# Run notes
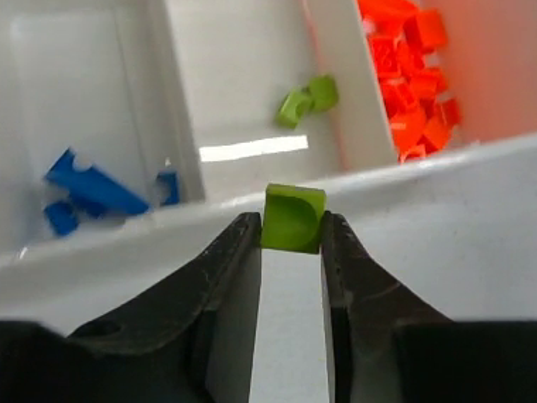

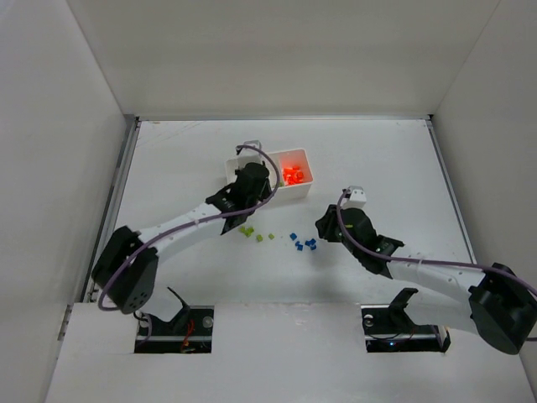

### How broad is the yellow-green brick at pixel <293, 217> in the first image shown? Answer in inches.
0.6 inches.

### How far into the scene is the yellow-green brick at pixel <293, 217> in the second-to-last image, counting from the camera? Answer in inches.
5.6 inches.

